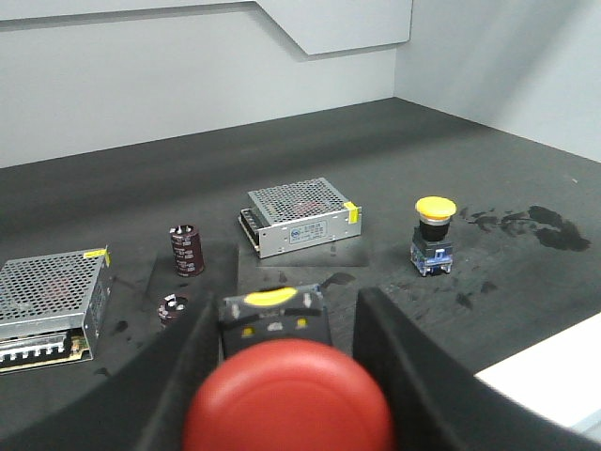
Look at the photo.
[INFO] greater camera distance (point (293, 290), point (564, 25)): Point (564, 25).
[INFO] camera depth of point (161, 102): 90.8 cm.
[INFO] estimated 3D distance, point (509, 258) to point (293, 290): 45.5 cm.
